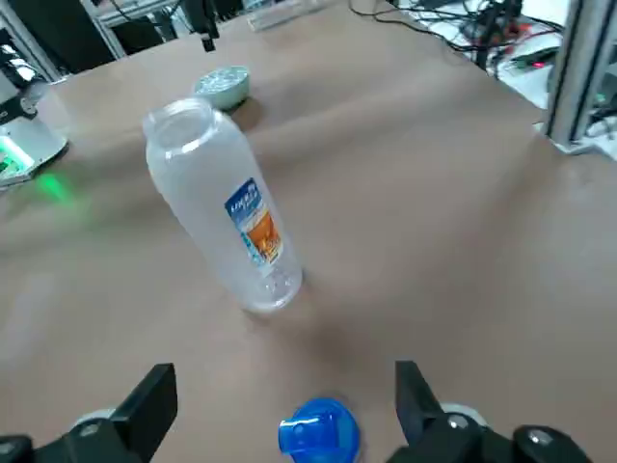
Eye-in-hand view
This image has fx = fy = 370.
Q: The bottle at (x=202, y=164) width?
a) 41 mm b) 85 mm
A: b)
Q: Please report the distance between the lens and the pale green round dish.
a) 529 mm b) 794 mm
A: b)
